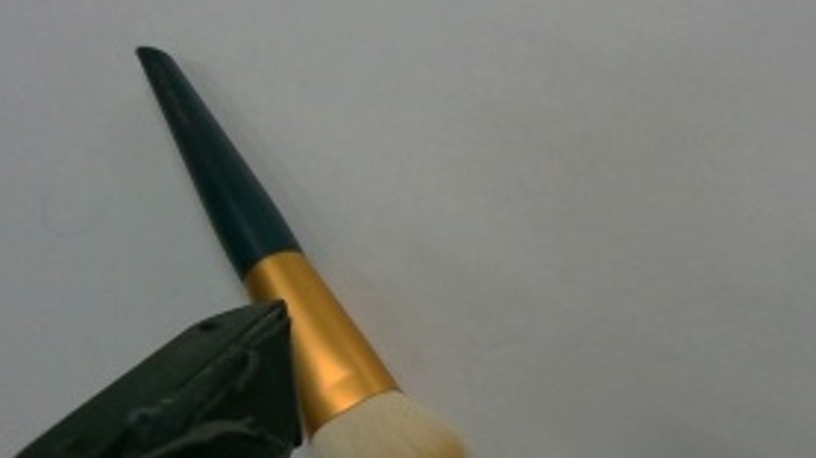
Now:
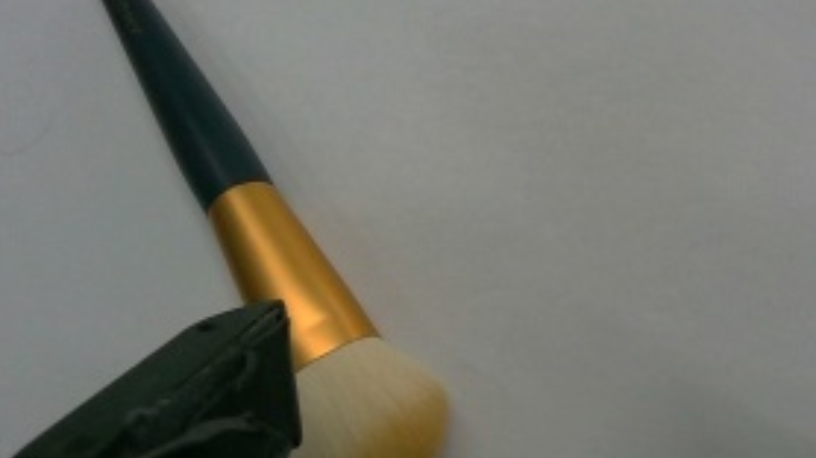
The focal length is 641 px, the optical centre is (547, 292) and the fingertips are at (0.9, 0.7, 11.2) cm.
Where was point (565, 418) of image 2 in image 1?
out of view
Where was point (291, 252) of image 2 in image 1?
[319, 315]
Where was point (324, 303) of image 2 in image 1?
[348, 360]
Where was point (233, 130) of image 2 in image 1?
[268, 206]
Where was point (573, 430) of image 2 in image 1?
out of view
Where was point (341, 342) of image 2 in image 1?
[365, 395]
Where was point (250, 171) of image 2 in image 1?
[283, 242]
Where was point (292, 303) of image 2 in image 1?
[319, 361]
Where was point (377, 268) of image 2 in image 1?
[398, 328]
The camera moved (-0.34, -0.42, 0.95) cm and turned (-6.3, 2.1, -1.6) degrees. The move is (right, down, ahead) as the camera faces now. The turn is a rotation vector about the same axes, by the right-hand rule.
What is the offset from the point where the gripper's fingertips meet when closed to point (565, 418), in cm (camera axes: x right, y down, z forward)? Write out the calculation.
Same point in image 1: out of view, so can't triangulate
Depth ≈ 14.0 cm
Right of the camera = (x - centre x) * depth / focal length = (565 - 547) * 14.0 / 641 = 0.4 cm
Down from the camera = (y - centre y) * depth / focal length = (418 - 292) * 14.0 / 641 = 2.8 cm
From the fingertips = (right, down, depth) - fingertips = (0.4, 2.8, 14.0) - (0.9, 0.7, 11.2) = (-0.5, 2.1, 2.8) cm
If I closed now, would that point be between the fingertips? no
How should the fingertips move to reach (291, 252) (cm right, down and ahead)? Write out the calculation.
Same point in image 1: (319, 315)
Lens distortion: small
Corrected for the turn = (319, 315) rotated by (6.3, -2.1, 1.6) degrees = (292, 237)
Disparity in y = 237 - 252 = -15 px
Pixels from centre = 237 - 292 = -55 px
Depth = (focal length * move down - pixels from centre * move ahead) / disparity = (641 * (-0.42) - (-55) * 0.95) / (-15) = (-269.22 - (-52.25)) / (-15) = -216.97 / (-15) = 14.5 cm
Right of the camera = (x - centre x) * depth / focal length = (291 - 547) * 14.5 / 641 = -5.8 cm
Down from the camera = (y - centre y) * depth / focal length = (252 - 292) * 14.5 / 641 = -0.9 cm
From the fingertips = (right, down, depth) - fingertips = (-5.8, -0.9, 14.5) - (0.9, 0.7, 11.2) = (-6.7, -1.6, 3.3) cm
If I closed now, would that point be between the fingertips? no
